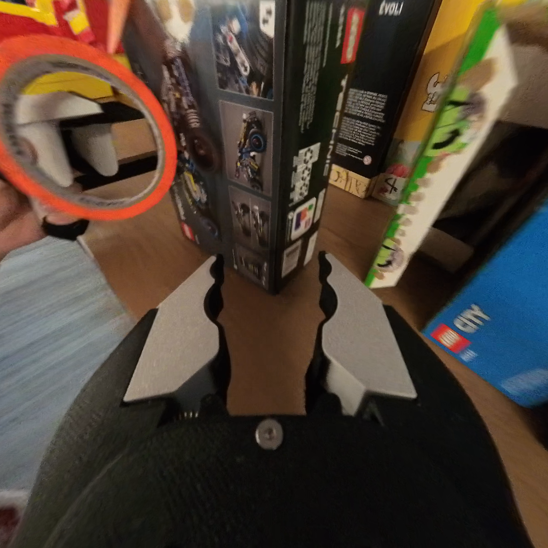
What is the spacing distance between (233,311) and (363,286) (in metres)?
0.135

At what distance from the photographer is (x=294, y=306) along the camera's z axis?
21.5 centimetres

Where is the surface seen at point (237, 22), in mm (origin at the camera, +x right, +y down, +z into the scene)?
(-16, -108, 99)

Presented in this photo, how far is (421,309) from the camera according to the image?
217 millimetres

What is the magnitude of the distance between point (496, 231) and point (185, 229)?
292 millimetres

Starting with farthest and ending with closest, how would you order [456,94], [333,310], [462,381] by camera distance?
[462,381] > [456,94] > [333,310]

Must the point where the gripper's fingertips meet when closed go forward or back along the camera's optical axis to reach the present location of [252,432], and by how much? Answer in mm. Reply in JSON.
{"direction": "back", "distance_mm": 103}

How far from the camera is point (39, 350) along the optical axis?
138.9 cm

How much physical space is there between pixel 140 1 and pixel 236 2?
70mm

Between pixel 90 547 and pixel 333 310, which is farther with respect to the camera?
pixel 333 310

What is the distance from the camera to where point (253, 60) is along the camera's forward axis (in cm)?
10.5

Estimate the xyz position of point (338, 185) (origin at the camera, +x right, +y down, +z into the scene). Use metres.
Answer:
(0.102, -0.140, 0.363)

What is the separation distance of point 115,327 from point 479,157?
183.5 cm

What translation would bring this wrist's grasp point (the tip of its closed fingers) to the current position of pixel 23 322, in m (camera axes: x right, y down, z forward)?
(-1.643, 0.333, 1.358)

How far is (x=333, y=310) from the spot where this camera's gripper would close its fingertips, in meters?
0.070

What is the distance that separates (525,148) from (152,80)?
270 mm

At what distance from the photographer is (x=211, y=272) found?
0.113 m

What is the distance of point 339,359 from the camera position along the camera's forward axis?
2.76 inches

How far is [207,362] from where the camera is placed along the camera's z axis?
0.069 meters

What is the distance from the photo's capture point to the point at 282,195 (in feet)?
0.476

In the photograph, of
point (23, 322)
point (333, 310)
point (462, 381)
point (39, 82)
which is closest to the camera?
point (333, 310)

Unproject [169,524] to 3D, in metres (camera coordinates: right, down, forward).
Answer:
(-0.018, 0.042, 0.039)

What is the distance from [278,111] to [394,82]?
0.739 ft

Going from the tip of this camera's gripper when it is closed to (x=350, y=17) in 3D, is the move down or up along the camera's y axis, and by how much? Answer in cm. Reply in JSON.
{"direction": "up", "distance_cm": 11.3}

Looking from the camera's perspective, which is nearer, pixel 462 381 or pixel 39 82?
pixel 462 381

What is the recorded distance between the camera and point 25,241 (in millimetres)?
230
